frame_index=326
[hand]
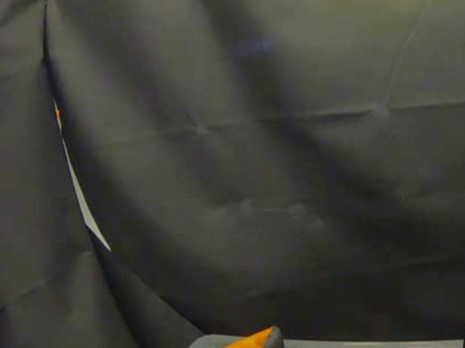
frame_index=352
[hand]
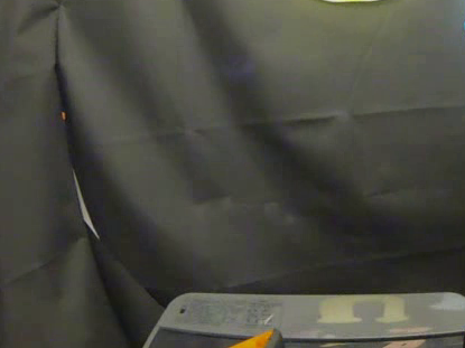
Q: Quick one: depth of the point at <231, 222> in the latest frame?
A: Somewhere near 31.1 in.
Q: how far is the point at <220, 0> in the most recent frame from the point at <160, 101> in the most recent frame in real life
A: My estimate is 10.1 in.
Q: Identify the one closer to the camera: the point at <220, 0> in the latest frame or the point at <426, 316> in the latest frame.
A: Looks like the point at <426, 316> in the latest frame.
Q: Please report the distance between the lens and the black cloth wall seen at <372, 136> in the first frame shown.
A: I'd estimate 24.1 in.
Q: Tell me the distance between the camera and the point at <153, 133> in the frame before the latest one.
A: I'd estimate 25.4 in.
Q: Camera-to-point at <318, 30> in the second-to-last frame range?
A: Roughly 22.5 in from the viewpoint.
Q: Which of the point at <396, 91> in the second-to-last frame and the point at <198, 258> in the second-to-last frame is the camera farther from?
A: The point at <198, 258> in the second-to-last frame is further away.
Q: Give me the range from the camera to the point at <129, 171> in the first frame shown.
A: The depth is 26.1 in.
